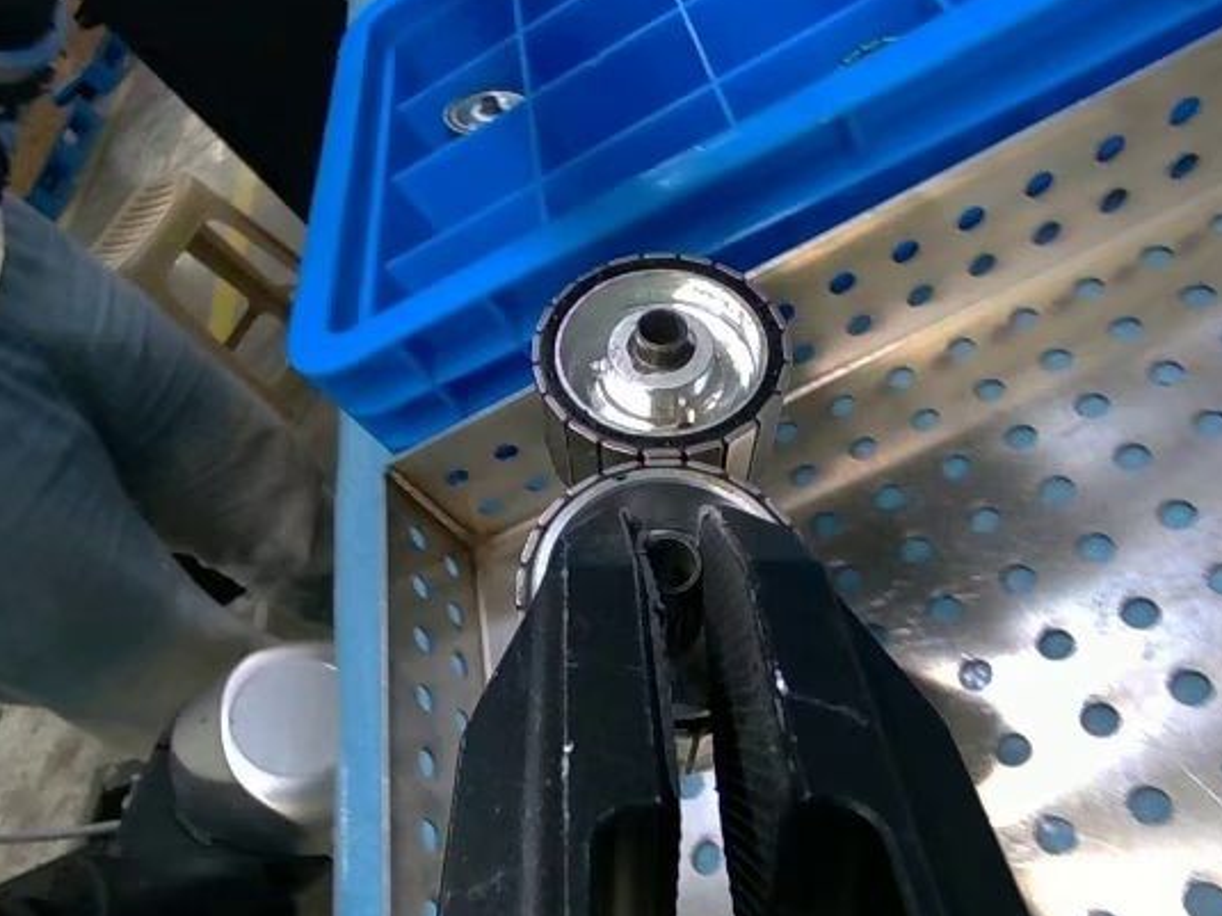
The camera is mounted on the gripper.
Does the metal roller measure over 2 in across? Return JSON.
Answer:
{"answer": false}
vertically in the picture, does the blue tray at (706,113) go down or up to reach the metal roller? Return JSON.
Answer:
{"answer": "down"}
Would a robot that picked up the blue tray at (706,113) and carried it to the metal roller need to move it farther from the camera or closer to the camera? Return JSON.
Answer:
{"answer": "closer"}
